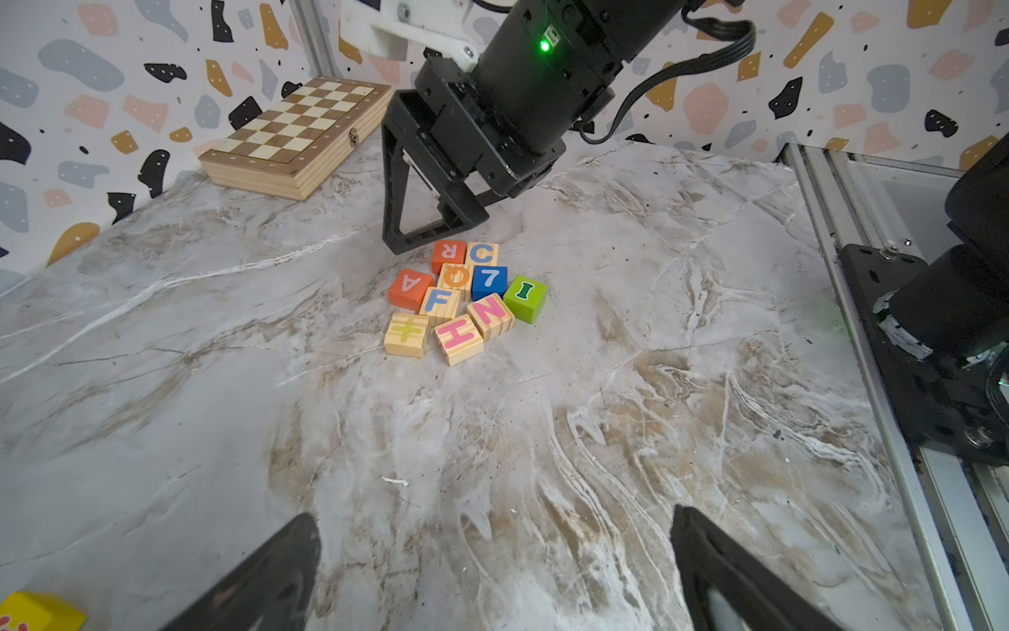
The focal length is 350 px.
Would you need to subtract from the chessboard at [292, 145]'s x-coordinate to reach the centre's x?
no
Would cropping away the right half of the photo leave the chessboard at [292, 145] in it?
yes
